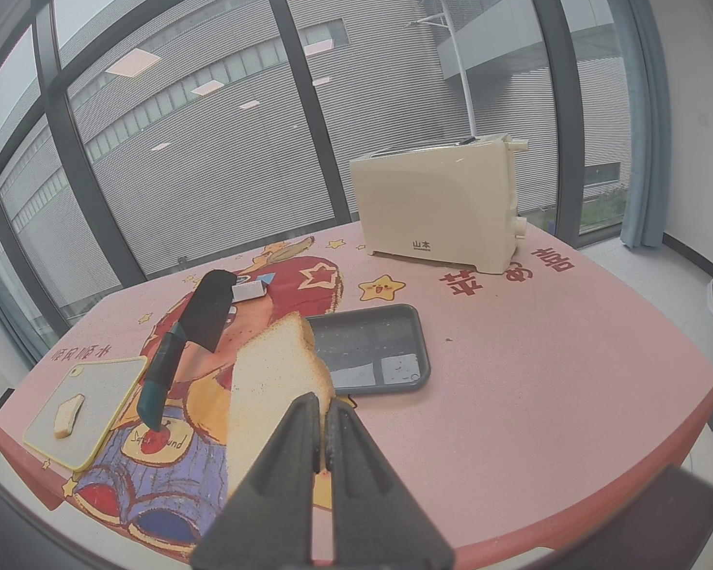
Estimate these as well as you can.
The surface at column 445, row 280 sits 31 centimetres from the camera.
The surface at column 293, row 397 sits 9 centimetres from the camera.
The camera sees the surface at column 157, row 142 at a depth of 87 centimetres.
Along the camera's viewing axis, the surface at column 106, row 322 is 45 centimetres out.
Measured point to point, the surface at column 340, row 303 and the surface at column 106, row 322 are 62 centimetres apart.
